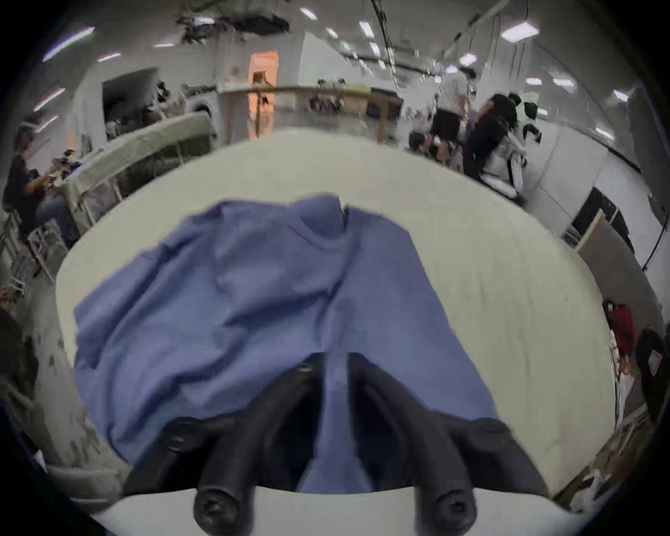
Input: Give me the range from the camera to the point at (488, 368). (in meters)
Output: 0.154 m.
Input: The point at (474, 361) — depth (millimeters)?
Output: 159 mm.
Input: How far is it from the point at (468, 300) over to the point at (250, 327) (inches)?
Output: 9.8 in.
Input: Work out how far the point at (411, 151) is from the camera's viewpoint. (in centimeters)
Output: 287.3 cm.
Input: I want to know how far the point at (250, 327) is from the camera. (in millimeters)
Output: 136 mm.
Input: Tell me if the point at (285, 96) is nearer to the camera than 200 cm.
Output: No.
